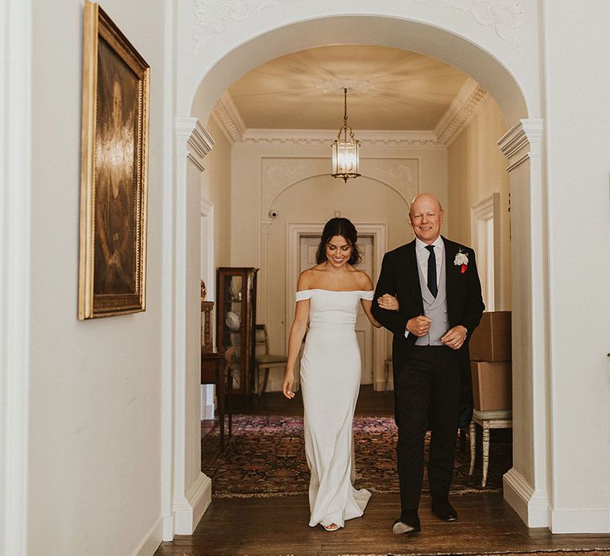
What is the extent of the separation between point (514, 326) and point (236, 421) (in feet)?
11.8

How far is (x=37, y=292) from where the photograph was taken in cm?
191

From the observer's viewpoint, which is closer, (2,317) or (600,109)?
(2,317)

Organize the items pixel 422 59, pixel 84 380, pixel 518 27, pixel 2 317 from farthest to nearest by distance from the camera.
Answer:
pixel 422 59 > pixel 518 27 > pixel 84 380 > pixel 2 317

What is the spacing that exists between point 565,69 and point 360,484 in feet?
9.04

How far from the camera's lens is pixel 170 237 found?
346 cm

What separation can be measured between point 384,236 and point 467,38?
17.9ft

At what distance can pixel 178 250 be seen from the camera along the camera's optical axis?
3537 mm

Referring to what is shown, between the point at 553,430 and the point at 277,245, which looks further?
the point at 277,245

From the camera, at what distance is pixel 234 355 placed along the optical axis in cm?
759

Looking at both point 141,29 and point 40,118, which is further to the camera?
point 141,29

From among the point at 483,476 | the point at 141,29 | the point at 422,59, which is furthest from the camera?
the point at 422,59

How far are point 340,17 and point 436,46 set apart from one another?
60 cm

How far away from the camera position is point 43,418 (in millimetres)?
1953

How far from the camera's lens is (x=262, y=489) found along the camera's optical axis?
429 centimetres

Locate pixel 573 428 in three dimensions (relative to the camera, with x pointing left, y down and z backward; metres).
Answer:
(-1.37, 0.77, -3.47)

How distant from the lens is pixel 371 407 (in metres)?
7.54

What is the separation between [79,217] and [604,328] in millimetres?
2637

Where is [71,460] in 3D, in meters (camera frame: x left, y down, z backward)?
(0.75, 0.58, -2.18)

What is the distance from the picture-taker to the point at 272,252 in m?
8.97

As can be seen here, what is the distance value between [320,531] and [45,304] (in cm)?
215

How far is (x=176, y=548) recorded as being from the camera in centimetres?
325

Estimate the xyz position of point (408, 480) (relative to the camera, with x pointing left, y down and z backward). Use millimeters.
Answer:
(-535, 1048, -3510)
